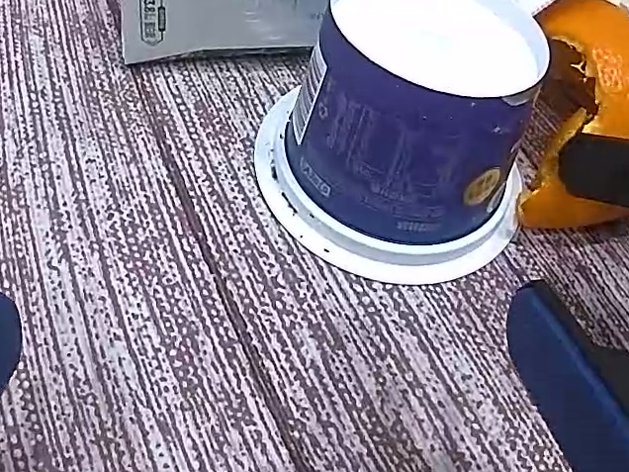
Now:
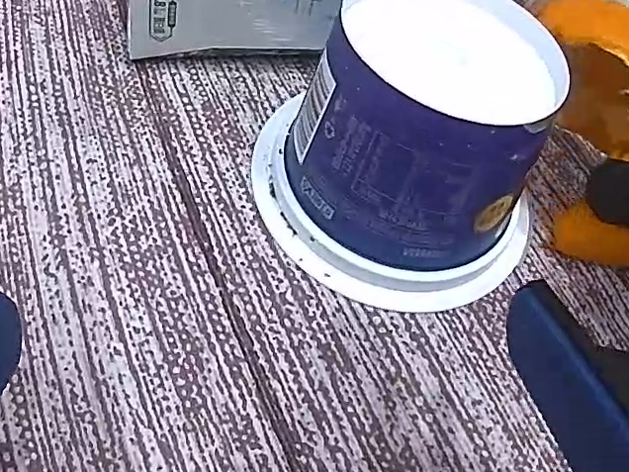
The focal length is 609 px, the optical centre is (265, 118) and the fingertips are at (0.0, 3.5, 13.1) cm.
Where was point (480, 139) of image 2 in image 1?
[462, 111]
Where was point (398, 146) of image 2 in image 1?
[386, 121]
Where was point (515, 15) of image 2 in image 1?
out of view
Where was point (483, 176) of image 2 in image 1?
[468, 147]
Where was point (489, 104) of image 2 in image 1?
[471, 79]
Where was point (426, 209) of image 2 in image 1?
[416, 181]
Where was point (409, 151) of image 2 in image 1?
[397, 125]
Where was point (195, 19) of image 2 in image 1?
[183, 22]
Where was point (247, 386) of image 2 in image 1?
[241, 366]
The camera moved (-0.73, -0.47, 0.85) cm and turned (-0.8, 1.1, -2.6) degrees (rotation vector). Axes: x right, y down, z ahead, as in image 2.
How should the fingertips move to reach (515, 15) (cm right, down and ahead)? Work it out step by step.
In image 1: out of view, so can't triangulate
Estimated depth: about 15.8 cm
Right of the camera: about 7.0 cm
Down from the camera: about -2.9 cm
From the fingertips = (right, down, depth) - fingertips = (7.0, -2.9, 15.8) - (0.0, 3.5, 13.1) = (7.0, -6.4, 2.7) cm
Is that point where the fingertips would close? no
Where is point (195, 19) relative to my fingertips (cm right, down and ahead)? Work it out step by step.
In image 1: (183, 22)
Lens distortion: small
With the camera's turn undone = (183, 22) rotated by (0.8, -1.1, 2.6) degrees = (176, 9)
Parallax in x = 176 - 195 = -19 px
Pixels from centre = 176 - 265 = -89 px
Depth = (focal length * move right - pixels from centre * move ahead) / parallax = (609 * (-0.73) - (-89) * 0.85) / (-19) = (-444.57 - (-75.65)) / (-19) = -368.92 / (-19) = 19.4 cm
Right of the camera = (x - centre x) * depth / focal length = (195 - 265) * 19.4 / 609 = -2.2 cm
Down from the camera = (y - centre y) * depth / focal length = (19 - 118) * 19.4 / 609 = -3.2 cm
From the fingertips = (right, down, depth) - fingertips = (-2.2, -3.2, 19.4) - (0.0, 3.5, 13.1) = (-2.2, -6.7, 6.3) cm
Is that point where the fingertips would close? no
